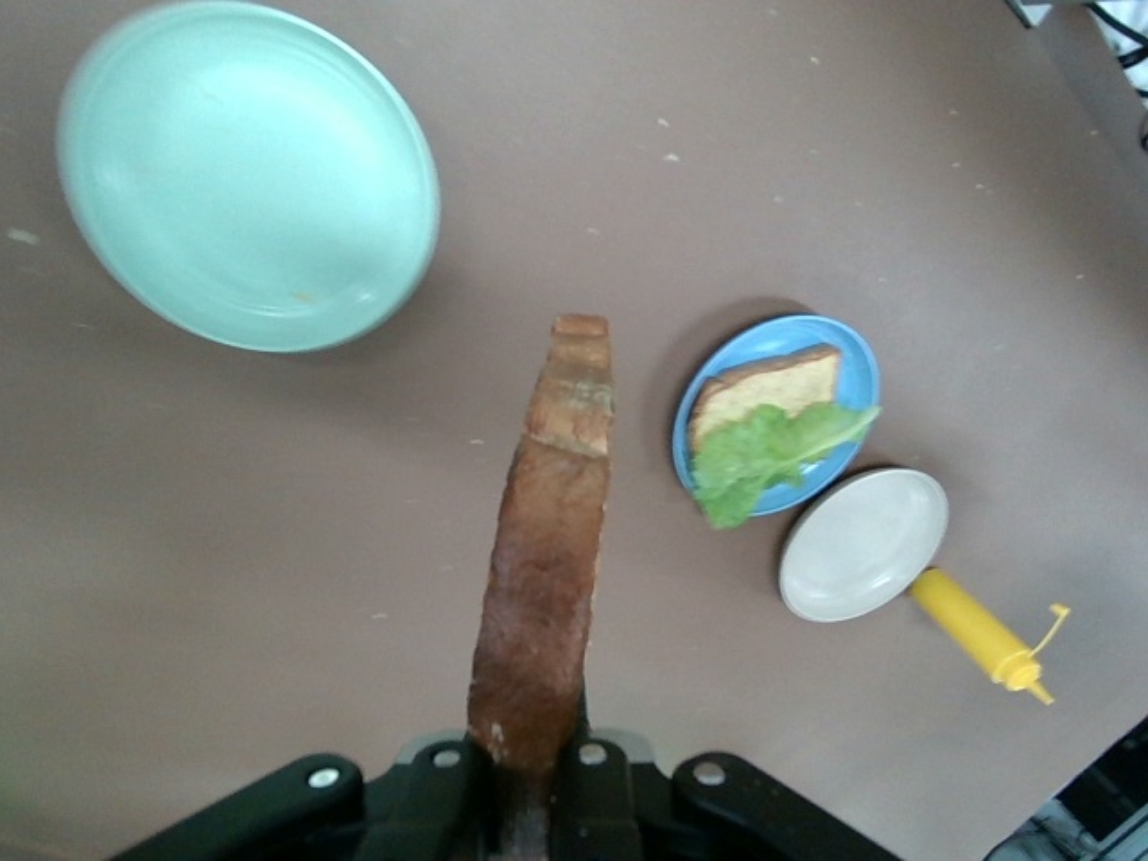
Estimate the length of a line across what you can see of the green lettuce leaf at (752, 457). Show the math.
Actual span ≈ 15.0 cm
Edges: (694, 498), (835, 402)
Apparent span = √((835 − 694)² + (498 − 402)²) = 171 px
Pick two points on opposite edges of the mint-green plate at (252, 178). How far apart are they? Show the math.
Actual span ≈ 19.8 cm
Edges: (157, 311), (338, 39)
Apparent span = √((338 − 157)² + (311 − 39)²) = 327 px
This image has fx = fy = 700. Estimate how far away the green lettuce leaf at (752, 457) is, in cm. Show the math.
Depth = focal length × actual span ÷ apparent span = 700 × 15.0 ÷ 171 = 61.4 cm
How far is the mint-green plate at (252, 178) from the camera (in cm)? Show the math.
Depth = focal length × actual span ÷ apparent span = 700 × 19.8 ÷ 327 = 42.4 cm
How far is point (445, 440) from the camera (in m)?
0.557
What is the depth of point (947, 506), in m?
0.748
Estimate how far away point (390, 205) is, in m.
0.450
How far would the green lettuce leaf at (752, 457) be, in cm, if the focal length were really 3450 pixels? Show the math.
Depth = focal length × actual span ÷ apparent span = 3450 × 15.0 ÷ 171 = 302.6 cm
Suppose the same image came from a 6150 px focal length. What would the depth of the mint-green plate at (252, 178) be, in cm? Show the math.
Depth = focal length × actual span ÷ apparent span = 6150 × 19.8 ÷ 327 = 372.4 cm
